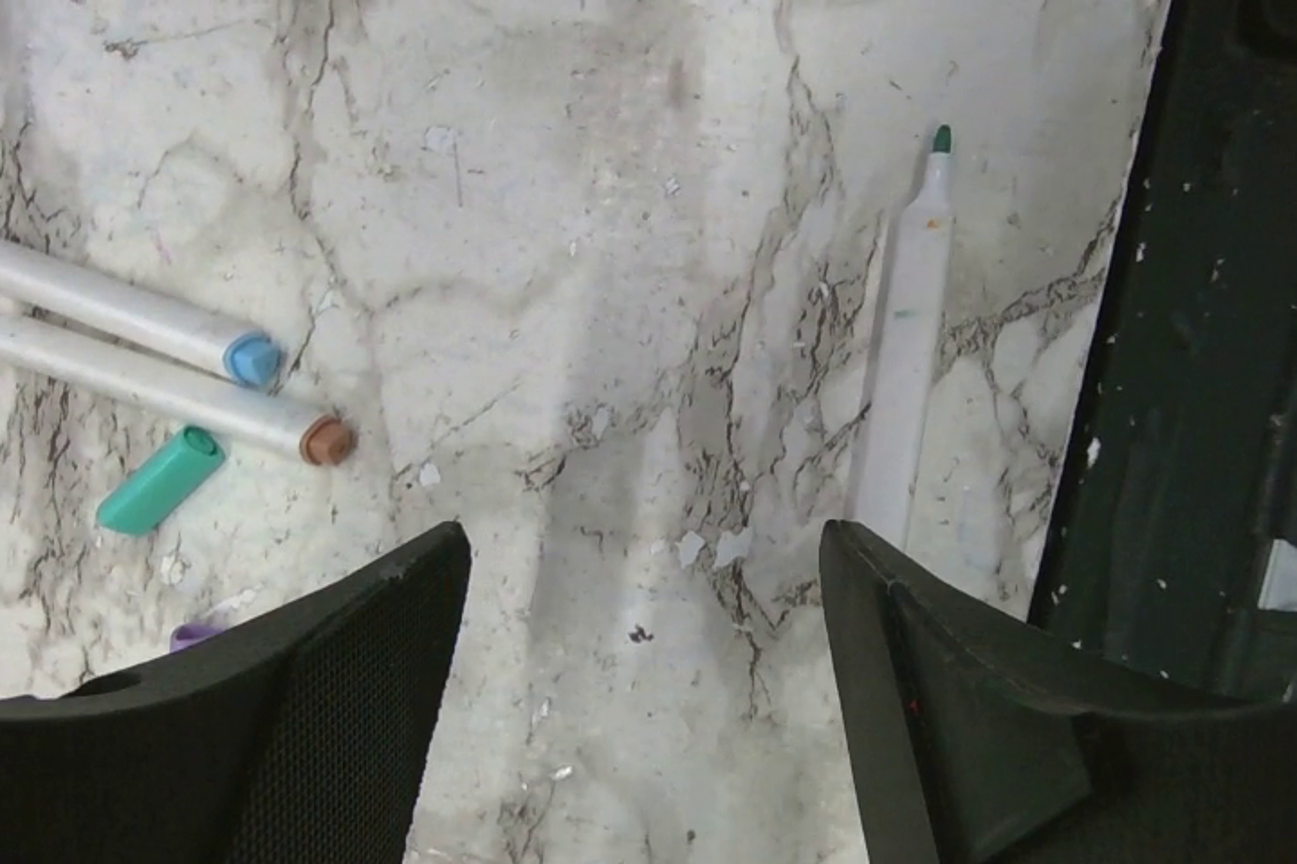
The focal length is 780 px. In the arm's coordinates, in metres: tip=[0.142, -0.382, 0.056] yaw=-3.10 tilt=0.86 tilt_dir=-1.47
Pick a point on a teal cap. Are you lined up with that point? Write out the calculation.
Teal cap: pixel (172, 473)
Where the gripper would land, going straight down: (662, 514)
Offset right in the image ~ -0.121 m
Offset up in the image ~ 0.010 m
Image right, in the arm's axes = (cos(yaw), sin(yaw)) = (cos(-3.10), sin(-3.10)) = (-0.999, -0.042)
Image up, in the arm's axes = (-sin(yaw), cos(yaw)) = (0.042, -0.999)
Move = offset right * image right + offset up * image up = -0.121 * (-0.999, -0.042) + 0.010 * (0.042, -0.999) = (0.121, -0.005) m
Target = tip + move = (0.142, -0.382) + (0.121, -0.005) = (0.263, -0.387) m
Distance to move = sqrt(0.121**2 + (-0.005)**2) = 0.121 m
Lined up (within 0.02 m)? 0.121 >= 0.02, so no
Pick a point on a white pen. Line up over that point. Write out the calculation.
White pen: pixel (220, 343)
Where the gripper would land, going straight down: (662, 514)
Offset right in the image ~ -0.104 m
Offset up in the image ~ 0.041 m
Image right, in the arm's axes = (cos(yaw), sin(yaw)) = (cos(-3.10), sin(-3.10)) = (-0.999, -0.042)
Image up, in the arm's axes = (-sin(yaw), cos(yaw)) = (0.042, -0.999)
Move = offset right * image right + offset up * image up = -0.104 * (-0.999, -0.042) + 0.041 * (0.042, -0.999) = (0.106, -0.037) m
Target = tip + move = (0.142, -0.382) + (0.106, -0.037) = (0.248, -0.419) m
Distance to move = sqrt(0.106**2 + (-0.037)**2) = 0.112 m
Lined up before moving (within 0.02 m)? 0.112 >= 0.02, so no
